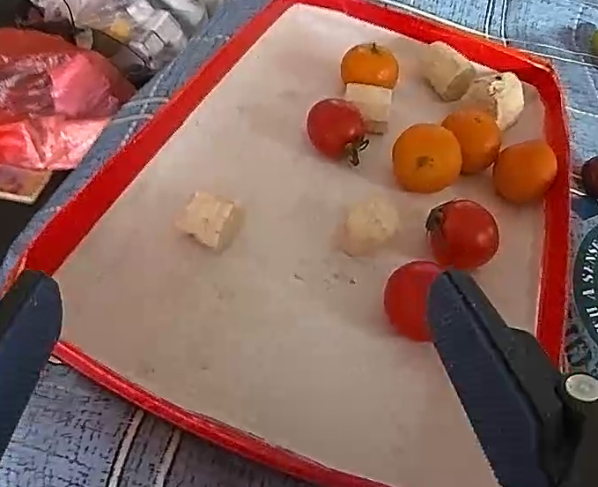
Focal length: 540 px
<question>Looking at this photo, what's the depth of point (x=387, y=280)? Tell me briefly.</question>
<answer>About 0.242 metres from the camera.</answer>
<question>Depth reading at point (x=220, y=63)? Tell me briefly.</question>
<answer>0.295 metres, roughly.</answer>
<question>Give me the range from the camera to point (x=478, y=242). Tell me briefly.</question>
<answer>Point (x=478, y=242) sits about 0.235 metres away.</answer>
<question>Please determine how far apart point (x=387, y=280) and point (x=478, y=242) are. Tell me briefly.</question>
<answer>~0.044 metres</answer>
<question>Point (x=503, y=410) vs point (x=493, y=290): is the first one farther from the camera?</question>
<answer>no</answer>
